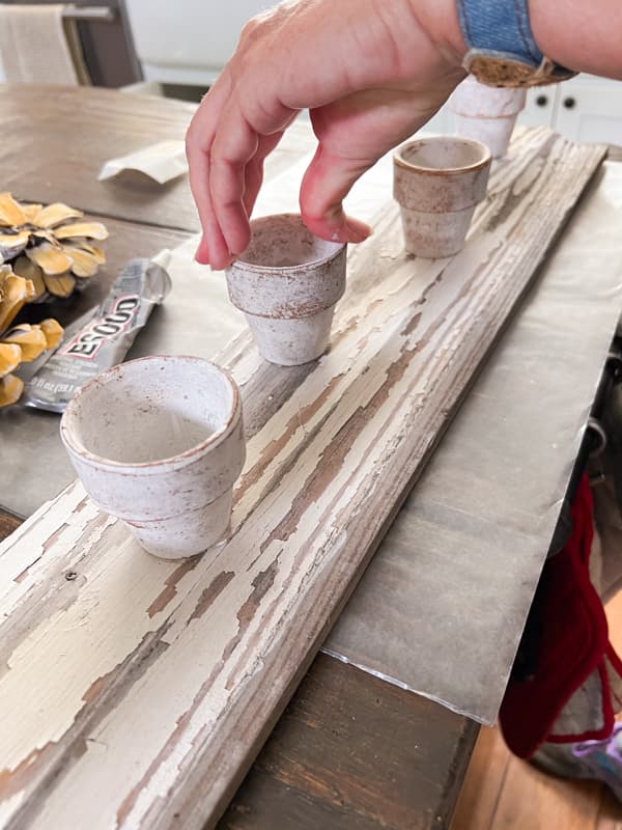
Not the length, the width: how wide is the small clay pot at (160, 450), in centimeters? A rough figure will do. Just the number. 5
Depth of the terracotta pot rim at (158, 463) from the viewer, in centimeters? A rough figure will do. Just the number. 30
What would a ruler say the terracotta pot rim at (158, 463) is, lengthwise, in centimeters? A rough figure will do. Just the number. 5
